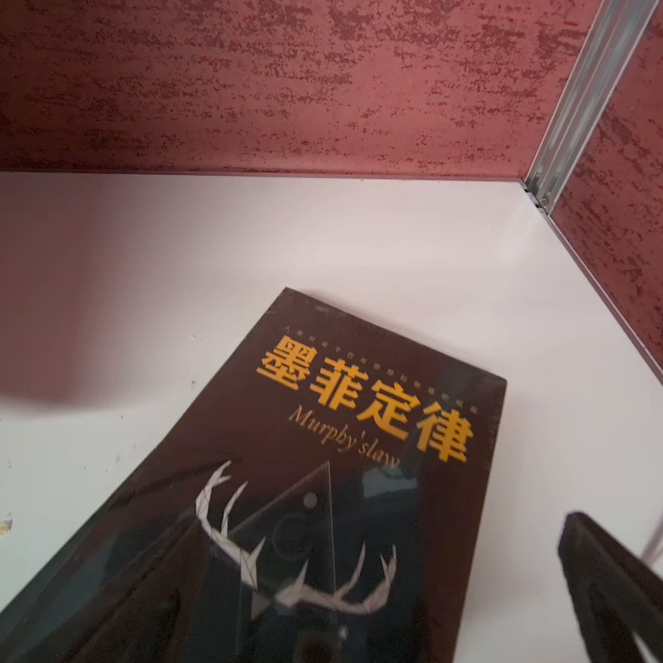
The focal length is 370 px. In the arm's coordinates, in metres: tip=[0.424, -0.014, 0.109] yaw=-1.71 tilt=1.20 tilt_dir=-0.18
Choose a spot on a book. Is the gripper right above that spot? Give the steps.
Book: at (371, 402)
Going straight down, the gripper lands at: (363, 591)
Offset right in the picture ≈ 0.002 m
Offset up in the picture ≈ 0.080 m
Picture right, in the arm's axes = (cos(yaw), sin(yaw)) = (cos(-1.71), sin(-1.71)) = (-0.139, -0.990)
Picture up, in the arm's axes = (-sin(yaw), cos(yaw)) = (0.990, -0.139)
Move = offset right × picture right + offset up × picture up = 0.002 × (-0.139, -0.990) + 0.080 × (0.990, -0.139) = (0.079, -0.013) m
New position = tip + move = (0.424, -0.014) + (0.079, -0.013) = (0.503, -0.027) m
Length of the move = √(0.079² + (-0.013)²) = 0.080 m
Lined up (within 0.02 m)? 0.080 ≥ 0.02, so no
